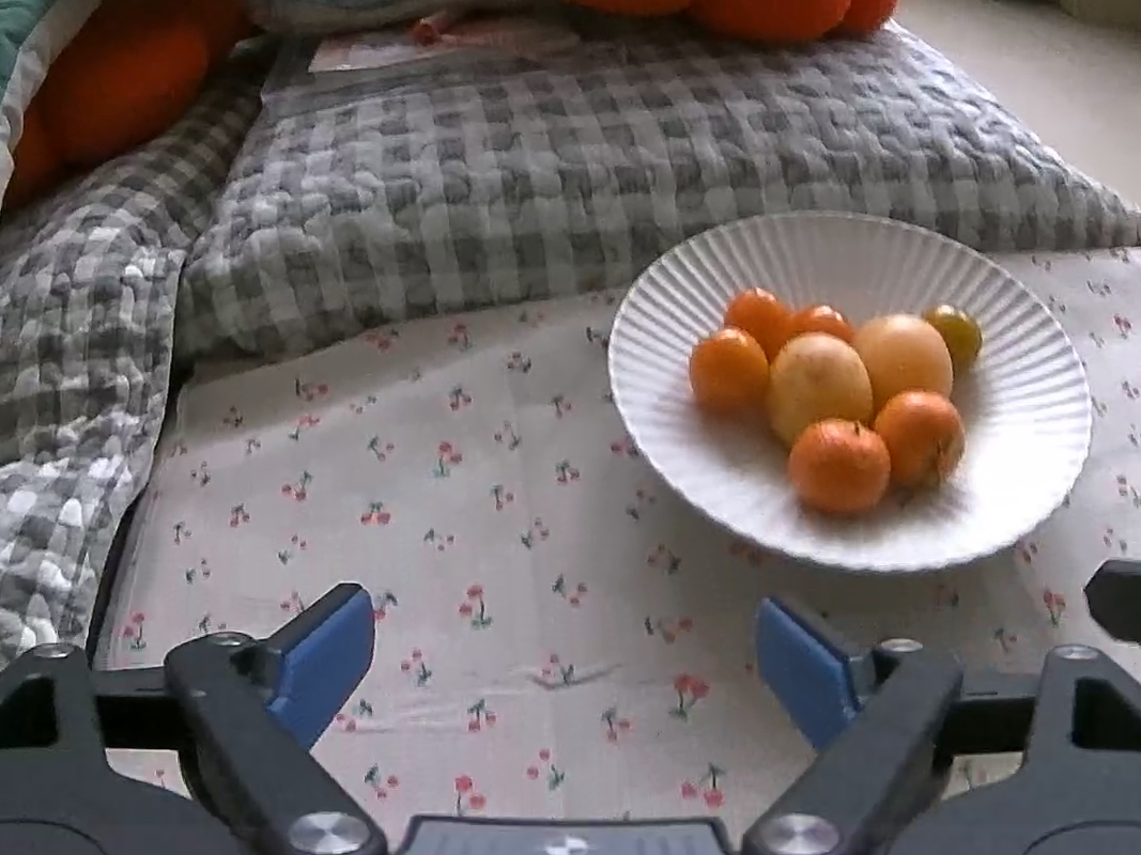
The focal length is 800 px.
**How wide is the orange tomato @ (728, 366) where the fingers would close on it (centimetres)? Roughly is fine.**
3

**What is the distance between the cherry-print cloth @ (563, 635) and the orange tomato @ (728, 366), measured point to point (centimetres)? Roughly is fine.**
12

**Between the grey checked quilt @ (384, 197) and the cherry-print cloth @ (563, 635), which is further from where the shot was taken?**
grey checked quilt

